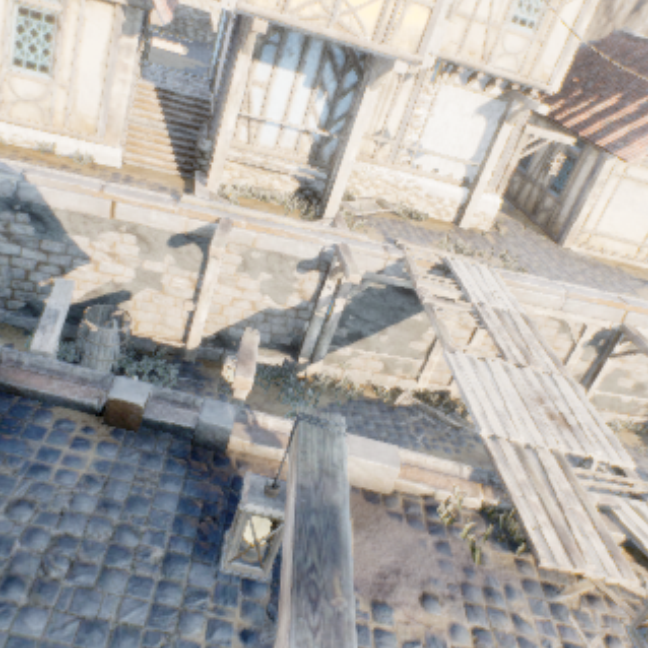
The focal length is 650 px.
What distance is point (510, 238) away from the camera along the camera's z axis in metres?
18.3

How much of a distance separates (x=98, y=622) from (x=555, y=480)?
580 cm

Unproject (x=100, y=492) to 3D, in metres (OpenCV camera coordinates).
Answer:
(-2.21, 1.64, 6.47)

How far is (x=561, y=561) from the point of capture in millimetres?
7333

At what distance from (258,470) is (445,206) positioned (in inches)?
471

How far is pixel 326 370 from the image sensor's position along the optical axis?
1534 cm

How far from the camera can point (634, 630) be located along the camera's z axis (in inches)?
174

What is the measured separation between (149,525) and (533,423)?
577 centimetres

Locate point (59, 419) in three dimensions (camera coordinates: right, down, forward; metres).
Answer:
(-2.90, 1.02, 7.11)

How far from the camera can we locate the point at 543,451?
9.10m

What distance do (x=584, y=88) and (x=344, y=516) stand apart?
21.3m

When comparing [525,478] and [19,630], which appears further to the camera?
[525,478]

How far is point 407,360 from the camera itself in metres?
15.7

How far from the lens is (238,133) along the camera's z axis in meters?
14.2

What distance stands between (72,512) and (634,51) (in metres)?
22.0

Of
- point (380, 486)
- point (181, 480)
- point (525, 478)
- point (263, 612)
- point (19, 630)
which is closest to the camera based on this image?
point (19, 630)

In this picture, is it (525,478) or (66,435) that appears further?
(525,478)

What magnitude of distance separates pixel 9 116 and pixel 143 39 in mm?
3198

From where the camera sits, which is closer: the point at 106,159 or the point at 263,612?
the point at 263,612

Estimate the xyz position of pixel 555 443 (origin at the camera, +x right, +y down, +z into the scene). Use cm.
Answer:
(321, 163, 931)

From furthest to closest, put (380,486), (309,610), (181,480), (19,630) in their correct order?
1. (380,486)
2. (181,480)
3. (19,630)
4. (309,610)

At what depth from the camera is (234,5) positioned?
1089 centimetres

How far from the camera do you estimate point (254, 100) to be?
13.9 metres
